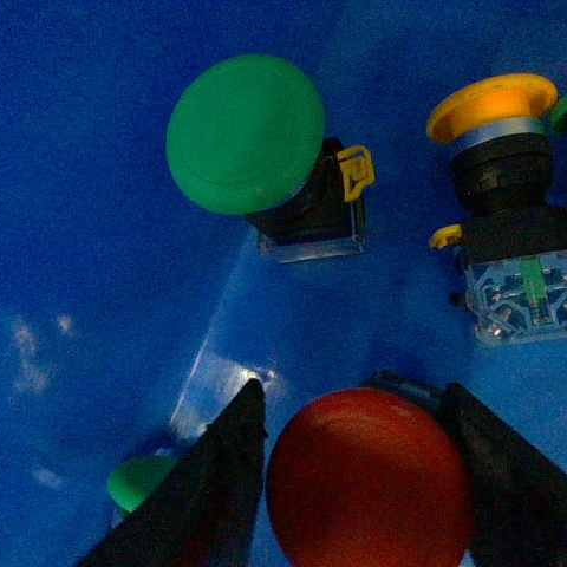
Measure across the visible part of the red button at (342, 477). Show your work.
True size ~ 3.5 cm
Edge pixels: (268, 477), (467, 477)
Size in pixels = 467 - 268 = 199 px
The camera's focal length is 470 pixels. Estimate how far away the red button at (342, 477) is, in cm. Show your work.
Depth = focal length * true size / size in pixels = 470 * 3.5 / 199 = 8.3 cm
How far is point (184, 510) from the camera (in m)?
0.064
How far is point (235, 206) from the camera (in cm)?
10.2
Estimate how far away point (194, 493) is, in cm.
6.7
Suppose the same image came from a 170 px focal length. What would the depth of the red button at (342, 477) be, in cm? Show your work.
Depth = focal length * true size / size in pixels = 170 * 3.5 / 199 = 3.0 cm
